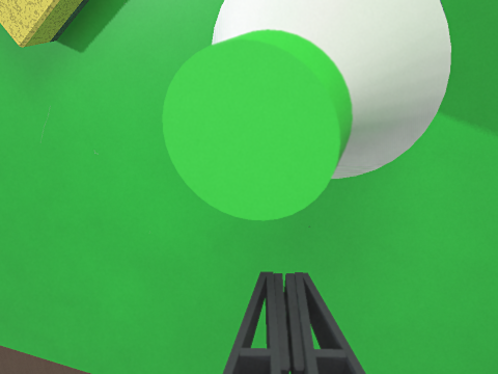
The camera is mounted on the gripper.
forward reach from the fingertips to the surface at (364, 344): 12.6 centimetres
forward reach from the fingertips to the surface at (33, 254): 22.3 centimetres
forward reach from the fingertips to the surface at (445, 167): 13.8 centimetres
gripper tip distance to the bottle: 6.0 centimetres
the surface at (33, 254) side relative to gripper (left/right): left
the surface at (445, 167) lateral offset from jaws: right 10.1 centimetres
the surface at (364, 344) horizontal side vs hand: right
